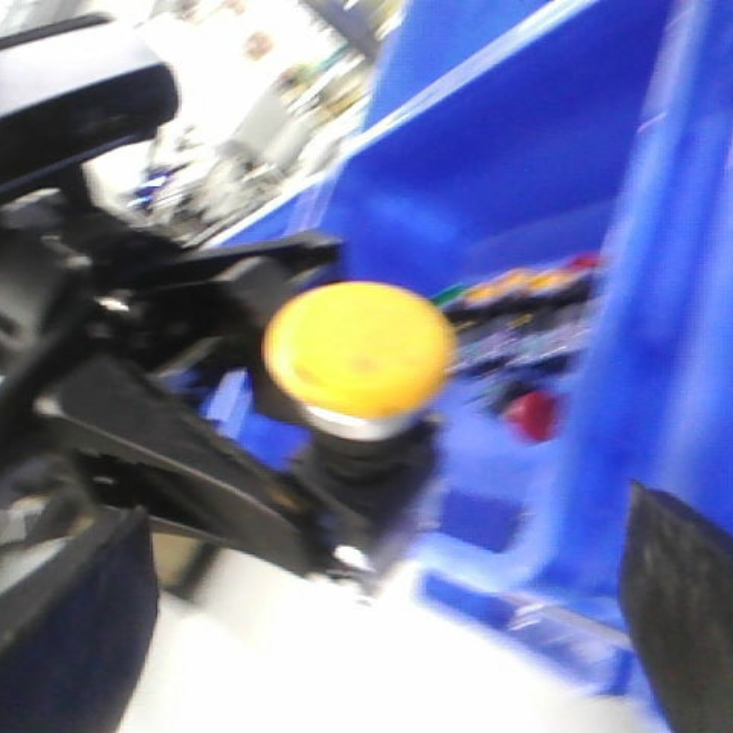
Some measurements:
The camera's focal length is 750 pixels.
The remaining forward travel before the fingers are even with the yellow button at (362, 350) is 5 cm.
